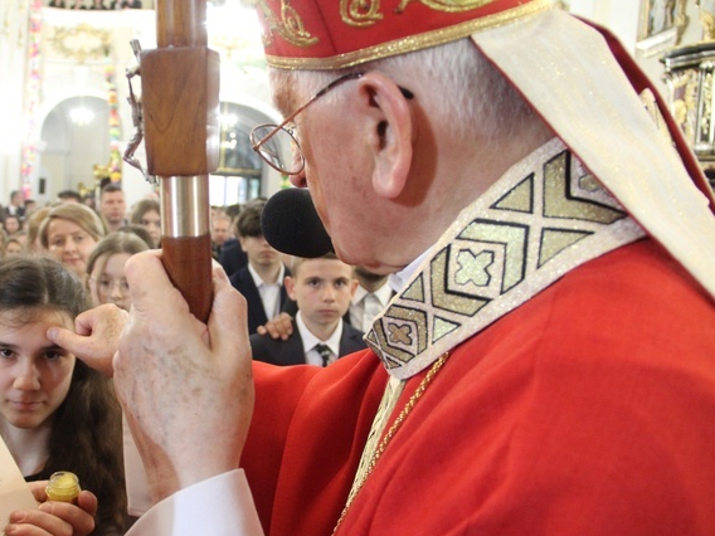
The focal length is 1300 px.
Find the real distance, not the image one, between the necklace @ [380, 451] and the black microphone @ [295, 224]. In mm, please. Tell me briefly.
Estimated: 246 millimeters.

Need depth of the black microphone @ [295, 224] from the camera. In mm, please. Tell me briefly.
The depth is 1146 millimeters.

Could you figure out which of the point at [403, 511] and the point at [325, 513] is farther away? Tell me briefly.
That would be the point at [325, 513].

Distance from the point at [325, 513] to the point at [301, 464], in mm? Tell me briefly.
roughly 58 millimeters

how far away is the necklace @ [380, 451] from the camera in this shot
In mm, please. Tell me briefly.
Around 994 millimeters.

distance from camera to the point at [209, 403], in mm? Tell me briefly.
It's 945 millimeters away.

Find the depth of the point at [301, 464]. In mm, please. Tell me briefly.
Around 1120 millimeters.

